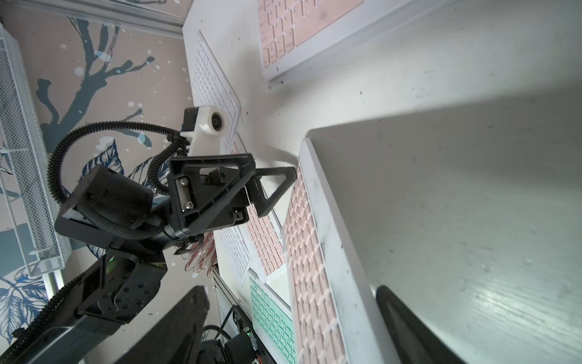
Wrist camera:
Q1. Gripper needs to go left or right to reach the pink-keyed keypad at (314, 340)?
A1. Right

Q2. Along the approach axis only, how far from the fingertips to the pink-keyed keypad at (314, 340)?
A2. Around 14 millimeters

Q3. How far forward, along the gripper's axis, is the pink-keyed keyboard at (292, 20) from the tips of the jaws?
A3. Around 207 millimeters

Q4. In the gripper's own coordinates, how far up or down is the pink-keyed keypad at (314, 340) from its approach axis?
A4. 60 millimeters down

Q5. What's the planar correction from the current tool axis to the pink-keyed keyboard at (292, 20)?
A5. 0 millimeters right; 132 millimeters up

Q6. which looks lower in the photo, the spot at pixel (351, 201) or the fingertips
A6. The fingertips

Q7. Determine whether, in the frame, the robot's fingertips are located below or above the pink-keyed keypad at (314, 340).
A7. Above

